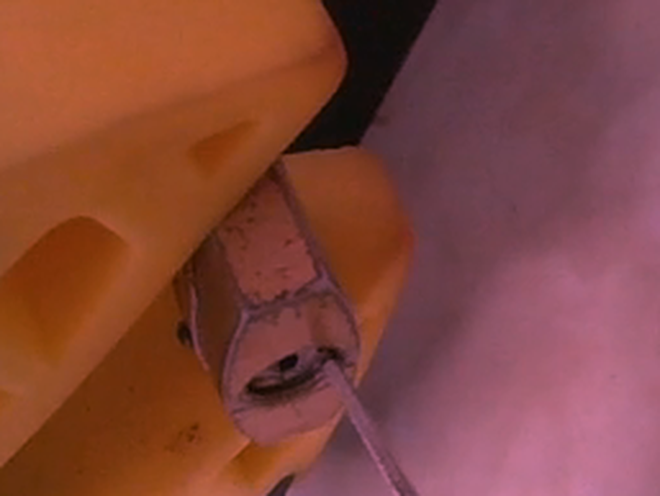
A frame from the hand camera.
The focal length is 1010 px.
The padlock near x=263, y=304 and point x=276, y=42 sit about 0.02 m from each other.
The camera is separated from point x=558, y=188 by 0.13 m.
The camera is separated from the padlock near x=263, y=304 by 0.08 m.
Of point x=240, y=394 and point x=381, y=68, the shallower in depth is point x=240, y=394.
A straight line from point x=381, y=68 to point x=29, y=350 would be 0.10 m long.
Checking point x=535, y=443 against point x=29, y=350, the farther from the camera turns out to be point x=535, y=443.
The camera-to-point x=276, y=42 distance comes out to 0.08 m.
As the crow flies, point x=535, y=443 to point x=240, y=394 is 0.05 m.
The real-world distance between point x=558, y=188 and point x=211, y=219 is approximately 0.06 m.
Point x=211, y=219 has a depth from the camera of 0.08 m.
